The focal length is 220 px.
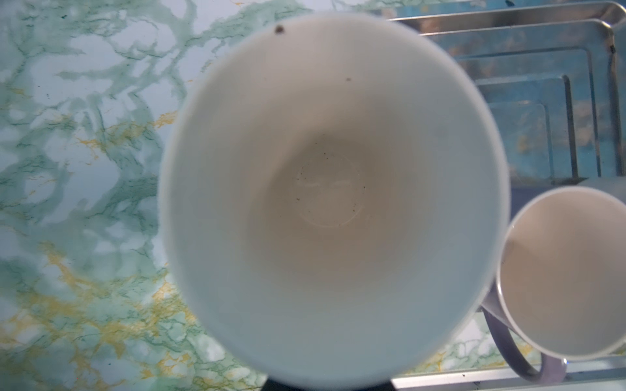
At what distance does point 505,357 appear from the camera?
0.530 feet

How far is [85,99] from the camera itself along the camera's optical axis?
20.4 cm

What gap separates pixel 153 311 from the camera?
205 mm

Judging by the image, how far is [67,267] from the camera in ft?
0.67

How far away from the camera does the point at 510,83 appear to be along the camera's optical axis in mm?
206

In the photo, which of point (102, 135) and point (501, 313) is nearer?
point (501, 313)

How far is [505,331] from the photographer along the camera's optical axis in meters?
0.17

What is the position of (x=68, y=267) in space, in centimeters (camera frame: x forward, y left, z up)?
(20.4, 24.0, -7.5)

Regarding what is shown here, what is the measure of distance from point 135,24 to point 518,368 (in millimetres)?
410

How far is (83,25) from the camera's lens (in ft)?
0.67

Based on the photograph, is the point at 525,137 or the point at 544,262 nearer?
the point at 544,262

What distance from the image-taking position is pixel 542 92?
20.6 centimetres

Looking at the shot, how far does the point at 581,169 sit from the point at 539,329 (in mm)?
167

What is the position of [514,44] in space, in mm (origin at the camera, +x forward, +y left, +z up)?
(205, -176, 120)

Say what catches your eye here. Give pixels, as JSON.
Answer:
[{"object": "light blue cup", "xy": [332, 189]}]

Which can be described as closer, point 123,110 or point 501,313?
point 501,313

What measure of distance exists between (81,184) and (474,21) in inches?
15.37

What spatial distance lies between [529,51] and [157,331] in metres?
0.43
